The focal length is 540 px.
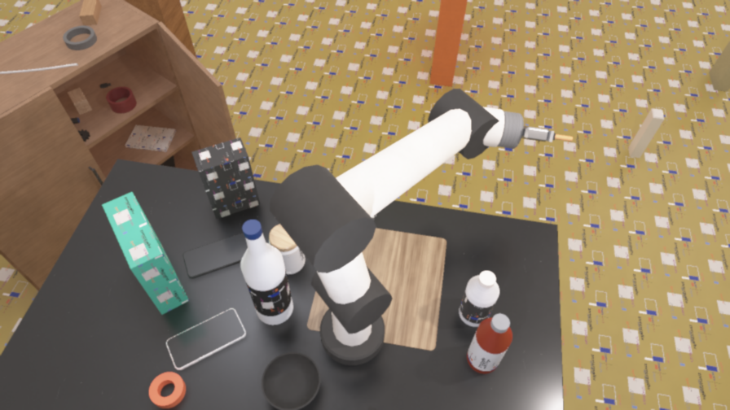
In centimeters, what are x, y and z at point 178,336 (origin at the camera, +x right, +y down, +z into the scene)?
(-37.1, 26.2, 108.4)

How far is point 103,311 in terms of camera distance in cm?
112.2

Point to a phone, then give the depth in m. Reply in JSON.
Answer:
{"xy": [215, 255], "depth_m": 1.194}

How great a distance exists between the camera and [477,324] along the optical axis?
110.0cm

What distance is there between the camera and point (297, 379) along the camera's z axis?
3.408 feet

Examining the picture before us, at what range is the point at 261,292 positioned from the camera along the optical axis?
3.256 feet

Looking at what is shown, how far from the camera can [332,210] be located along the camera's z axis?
668 millimetres

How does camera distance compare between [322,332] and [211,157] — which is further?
[211,157]

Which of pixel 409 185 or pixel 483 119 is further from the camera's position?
pixel 483 119

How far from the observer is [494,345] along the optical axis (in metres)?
0.952

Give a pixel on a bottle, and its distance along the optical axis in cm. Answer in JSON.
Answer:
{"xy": [490, 344], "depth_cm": 95.4}

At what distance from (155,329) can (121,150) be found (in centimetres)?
136.5

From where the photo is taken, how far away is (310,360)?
1035mm

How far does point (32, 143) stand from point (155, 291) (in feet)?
3.210

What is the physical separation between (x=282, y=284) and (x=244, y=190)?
0.307 metres

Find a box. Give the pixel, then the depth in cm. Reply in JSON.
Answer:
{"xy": [227, 177], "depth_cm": 117.2}

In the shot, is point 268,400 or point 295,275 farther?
point 295,275

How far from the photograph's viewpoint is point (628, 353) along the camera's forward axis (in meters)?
2.051

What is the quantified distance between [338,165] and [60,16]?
4.113 feet

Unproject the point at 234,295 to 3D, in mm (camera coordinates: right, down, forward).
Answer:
(-275, 191, 1146)
